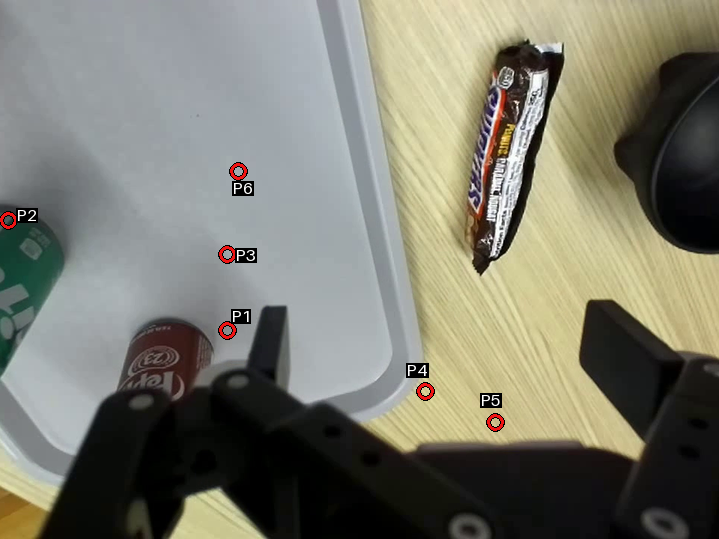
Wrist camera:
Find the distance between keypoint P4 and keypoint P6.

around 9.3 inches

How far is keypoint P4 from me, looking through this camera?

around 17.4 inches

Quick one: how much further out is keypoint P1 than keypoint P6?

around 2.3 inches

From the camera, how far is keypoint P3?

around 13.5 inches

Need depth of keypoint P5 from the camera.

around 18.8 inches

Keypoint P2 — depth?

around 11.4 inches

